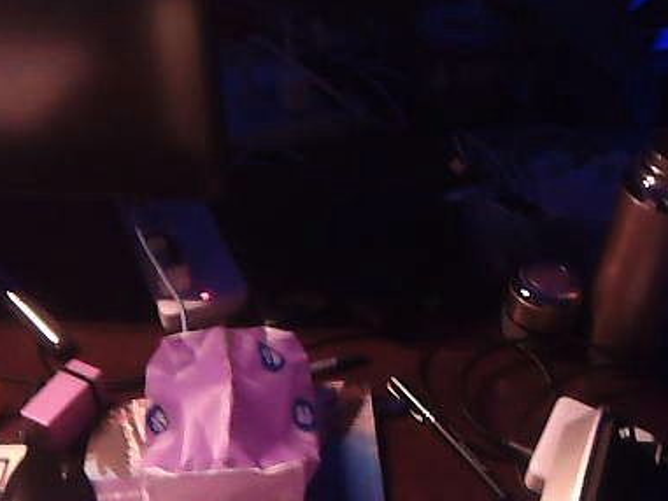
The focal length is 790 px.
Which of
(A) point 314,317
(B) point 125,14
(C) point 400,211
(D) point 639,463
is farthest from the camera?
(C) point 400,211

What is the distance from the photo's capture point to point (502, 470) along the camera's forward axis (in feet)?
1.949

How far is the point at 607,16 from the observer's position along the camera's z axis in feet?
2.739

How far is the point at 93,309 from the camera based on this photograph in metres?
0.725

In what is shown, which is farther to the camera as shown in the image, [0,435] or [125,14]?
[0,435]

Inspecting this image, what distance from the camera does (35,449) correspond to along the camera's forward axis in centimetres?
56.1

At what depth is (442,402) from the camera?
0.644 meters

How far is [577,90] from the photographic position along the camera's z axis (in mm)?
878

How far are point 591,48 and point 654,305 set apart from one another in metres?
0.350

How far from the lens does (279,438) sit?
54.2 centimetres

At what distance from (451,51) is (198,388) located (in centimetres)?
54.6

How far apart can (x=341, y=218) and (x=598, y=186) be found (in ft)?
0.842

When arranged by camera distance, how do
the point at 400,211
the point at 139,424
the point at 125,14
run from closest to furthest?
1. the point at 125,14
2. the point at 139,424
3. the point at 400,211

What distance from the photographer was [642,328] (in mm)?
628

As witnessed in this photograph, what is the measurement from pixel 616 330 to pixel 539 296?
0.069 meters

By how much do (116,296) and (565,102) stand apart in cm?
52.7

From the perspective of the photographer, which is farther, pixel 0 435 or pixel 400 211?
pixel 400 211

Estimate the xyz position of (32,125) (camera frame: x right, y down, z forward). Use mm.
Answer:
(-208, -88, 588)

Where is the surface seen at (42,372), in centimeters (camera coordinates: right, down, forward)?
(-23.0, 9.8, 67.3)

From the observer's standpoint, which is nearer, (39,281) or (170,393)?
(170,393)

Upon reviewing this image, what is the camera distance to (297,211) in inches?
32.20

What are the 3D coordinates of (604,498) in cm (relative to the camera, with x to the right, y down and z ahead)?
(10.5, 9.7, 30.1)

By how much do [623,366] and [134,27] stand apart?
464mm
